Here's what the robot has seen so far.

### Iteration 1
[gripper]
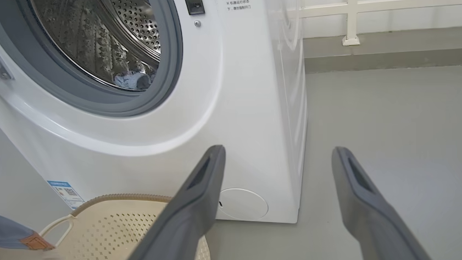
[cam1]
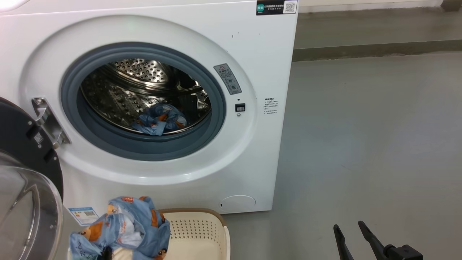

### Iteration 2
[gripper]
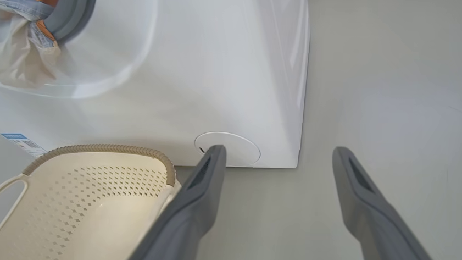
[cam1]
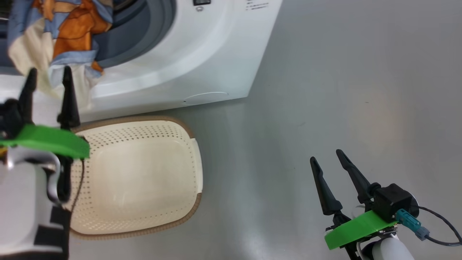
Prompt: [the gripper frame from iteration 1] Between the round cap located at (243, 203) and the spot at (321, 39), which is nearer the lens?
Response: It's the round cap located at (243, 203).

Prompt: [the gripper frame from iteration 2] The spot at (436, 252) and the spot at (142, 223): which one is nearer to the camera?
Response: The spot at (436, 252) is the nearer one.

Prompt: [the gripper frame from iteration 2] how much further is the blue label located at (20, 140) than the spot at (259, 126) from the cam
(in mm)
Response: by 203 mm

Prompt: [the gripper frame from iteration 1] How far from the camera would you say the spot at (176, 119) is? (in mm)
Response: About 479 mm from the camera.

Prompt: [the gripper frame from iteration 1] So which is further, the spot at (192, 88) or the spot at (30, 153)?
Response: The spot at (30, 153) is the farther one.

